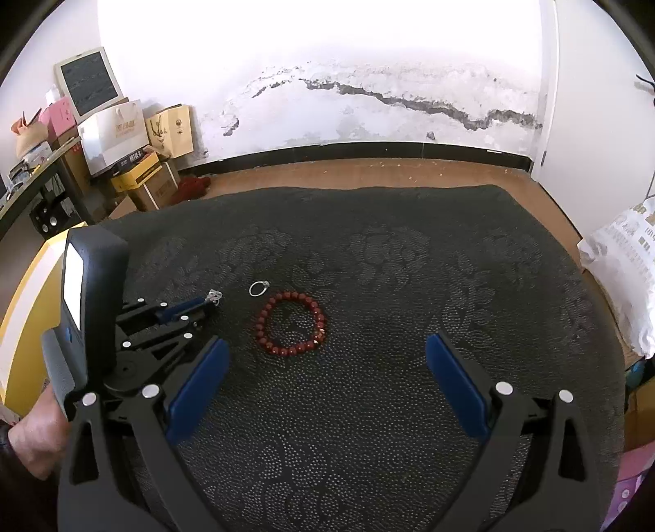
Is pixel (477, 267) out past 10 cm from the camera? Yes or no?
Yes.
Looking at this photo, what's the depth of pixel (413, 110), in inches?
Approximately 45.7 in.
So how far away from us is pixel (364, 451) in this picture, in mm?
Approximately 144 mm.
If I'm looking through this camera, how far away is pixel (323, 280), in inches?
Approximately 10.0 in.
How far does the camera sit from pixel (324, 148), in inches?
Approximately 55.2 in.
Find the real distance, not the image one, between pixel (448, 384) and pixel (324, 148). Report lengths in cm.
Approximately 153.1 cm.
